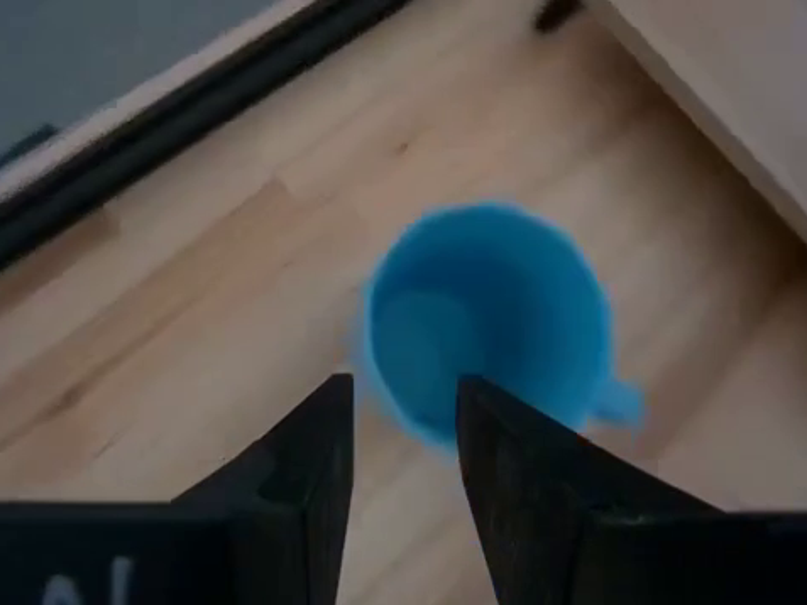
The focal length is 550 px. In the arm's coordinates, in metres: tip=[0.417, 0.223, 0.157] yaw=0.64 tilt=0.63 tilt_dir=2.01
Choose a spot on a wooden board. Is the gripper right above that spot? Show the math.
Wooden board: at (779, 68)
Going straight down, the gripper lands at: (337, 435)
Error right in the image ≈ 0.226 m
Error up in the image ≈ 0.188 m
Image right, in the arm's axes = (cos(yaw), sin(yaw)) = (cos(0.64), sin(0.64)) = (0.802, 0.597)
Image up, in the arm's axes = (-sin(yaw), cos(yaw)) = (-0.597, 0.802)
Move = error right × image right + error up × image up = 0.226 × (0.802, 0.597) + 0.188 × (-0.597, 0.802) = (0.069, 0.286) m
New position = tip + move = (0.417, 0.223) + (0.069, 0.286) = (0.486, 0.509) m
Distance to move = √(0.069² + 0.286²) = 0.294 m
Lined up (within 0.02 m)? 0.294 ≥ 0.02, so no
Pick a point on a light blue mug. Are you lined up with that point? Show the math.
Light blue mug: at (486, 305)
Going straight down, the gripper lands at: (337, 435)
Error right in the image ≈ 0.064 m
Error up in the image ≈ 0.058 m
Image right, in the arm's axes = (cos(yaw), sin(yaw)) = (cos(0.64), sin(0.64)) = (0.802, 0.597)
Image up, in the arm's axes = (-sin(yaw), cos(yaw)) = (-0.597, 0.802)
Move = error right × image right + error up × image up = 0.064 × (0.802, 0.597) + 0.058 × (-0.597, 0.802) = (0.017, 0.085) m
New position = tip + move = (0.417, 0.223) + (0.017, 0.085) = (0.434, 0.308) m
Distance to move = √(0.017² + 0.085²) = 0.087 m
Lined up (within 0.02 m)? 0.087 ≥ 0.02, so no
